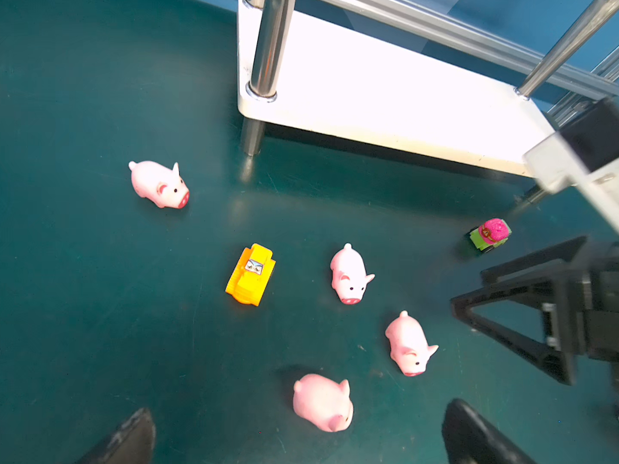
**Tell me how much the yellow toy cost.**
I can't tell its price from the photo.

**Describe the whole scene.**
Several small pink toy pigs and a couple of little toy vehicles are scattered on a dark green surface. A white shelf held up by shiny metal posts stands at the back. Part of a black gripper reaches in from the right.

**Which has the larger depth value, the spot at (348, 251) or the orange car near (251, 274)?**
The spot at (348, 251) is further away.

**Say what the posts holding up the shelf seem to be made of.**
They seem to be made of polished metal.

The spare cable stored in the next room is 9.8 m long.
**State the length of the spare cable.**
9.8 m

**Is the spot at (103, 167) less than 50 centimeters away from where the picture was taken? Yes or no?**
Yes.

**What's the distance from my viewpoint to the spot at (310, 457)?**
The depth is 19.2 centimeters.

